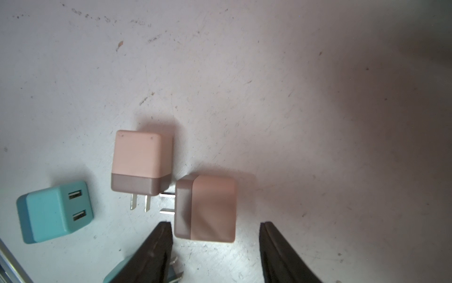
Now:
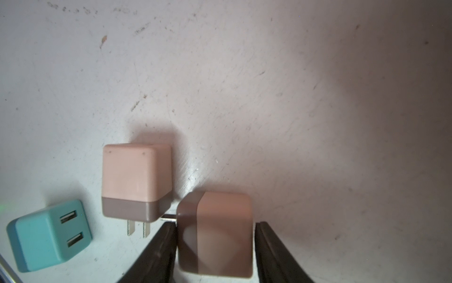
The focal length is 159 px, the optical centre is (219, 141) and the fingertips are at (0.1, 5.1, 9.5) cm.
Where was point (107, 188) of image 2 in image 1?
[117, 166]
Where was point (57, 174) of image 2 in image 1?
[65, 157]
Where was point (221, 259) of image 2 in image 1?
[210, 227]
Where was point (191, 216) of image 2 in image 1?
[187, 192]
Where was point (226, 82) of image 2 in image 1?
[221, 87]
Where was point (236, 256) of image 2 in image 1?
[222, 226]
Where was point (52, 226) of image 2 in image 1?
[61, 200]
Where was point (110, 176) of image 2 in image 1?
[121, 156]
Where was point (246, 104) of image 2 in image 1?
[236, 105]
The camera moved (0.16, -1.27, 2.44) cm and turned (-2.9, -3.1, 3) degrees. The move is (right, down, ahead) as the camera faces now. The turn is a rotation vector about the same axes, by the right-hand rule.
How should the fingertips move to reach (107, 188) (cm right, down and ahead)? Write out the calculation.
Match in image 1: (117, 166)
Lens distortion: small
With the camera's turn undone = (117, 166) rotated by (2.9, 3.1, -3) degrees = (131, 162)
Parallax in y = 162 − 188 = -26 px
Pixels from centre = 162 − 141 = 21 px
Depth = (focal length × move down − pixels from centre × move ahead) ÷ parallax = (159 × (-1.27) − 21 × 2.44) ÷ (-26) = (-201.93 − 51.24) ÷ (-26) = -253.17 ÷ (-26) = 9.7 cm
Right of the camera ≈ -6.9 cm
Down from the camera ≈ 2.7 cm
Offset = (right, down, depth) − fingertips = (-6.9, 2.7, 9.7) − (0.1, 5.1, 9.5) = (-7.0, -2.4, 0.2) cm
Between the fingers? no
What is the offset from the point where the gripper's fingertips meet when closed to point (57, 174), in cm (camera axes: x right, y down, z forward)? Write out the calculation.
Match in image 1: (65, 157)
Lens distortion: small
With the camera's turn undone = (65, 157) rotated by (2.9, 3.1, -3) degrees = (82, 156)
Parallax in x = 82 − 57 = 25 px
Pixels from centre = 82 − 219 = -137 px
Depth = (focal length × move right − pixels from centre × move ahead) ÷ parallax = (159 × 0.16 − (-137) × 2.44) ÷ 25 = (25.44 − (-334.28)) ÷ 25 = 359.72 ÷ 25 = 14.4 cm
Right of the camera ≈ -14.8 cm
Down from the camera ≈ 2.8 cm
Offset = (right, down, depth) − fingertips = (-14.8, 2.8, 14.4) − (0.1, 5.1, 9.5) = (-14.9, -2.3, 4.9) cm
Between the fingers? no
